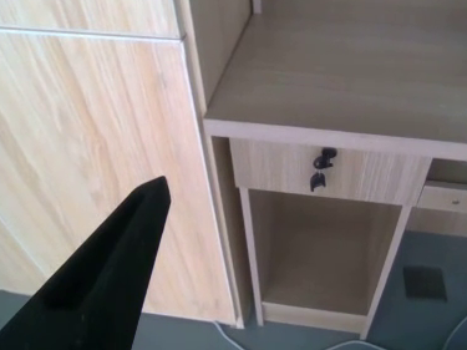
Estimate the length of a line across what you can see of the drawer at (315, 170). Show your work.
Physical size: about 28.8 cm
Opposite edges: (233, 163), (422, 181)
Size in pixels = sqrt((422 - 233)^2 + (181 - 163)^2) = 190 px
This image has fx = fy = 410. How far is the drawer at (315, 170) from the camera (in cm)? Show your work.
Distance from the camera = focal length * physical size / size in pixels = 410 * 28.8 / 190 = 62.1 cm
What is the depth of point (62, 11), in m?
0.473
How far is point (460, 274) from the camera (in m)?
1.190
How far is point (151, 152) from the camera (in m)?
0.620
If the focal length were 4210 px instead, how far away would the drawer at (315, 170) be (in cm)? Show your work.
Distance from the camera = focal length * physical size / size in pixels = 4210 * 28.8 / 190 = 638.1 cm
